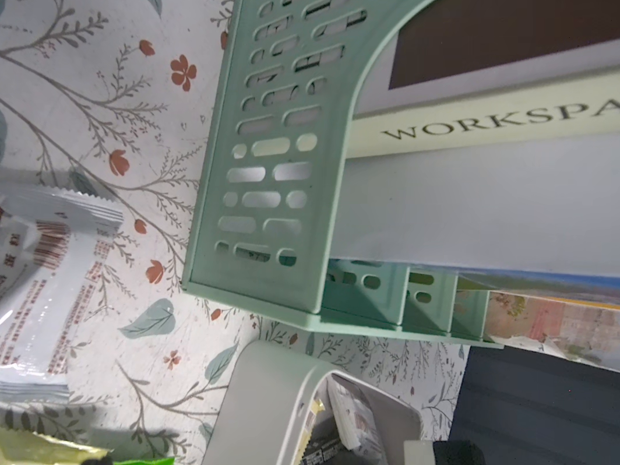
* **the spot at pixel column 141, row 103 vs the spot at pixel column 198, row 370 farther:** The spot at pixel column 198, row 370
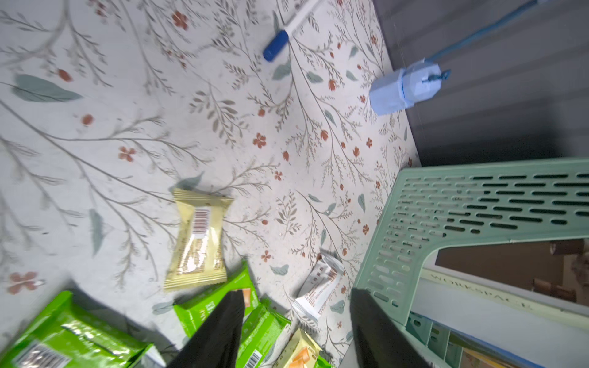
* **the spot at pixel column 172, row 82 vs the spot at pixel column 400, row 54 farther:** The spot at pixel column 400, row 54
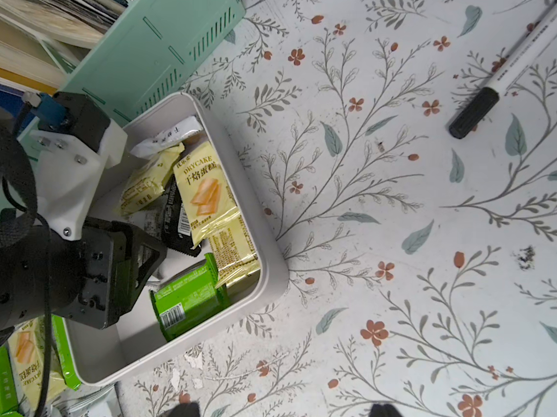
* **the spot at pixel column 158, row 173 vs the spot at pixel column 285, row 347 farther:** The spot at pixel column 158, row 173
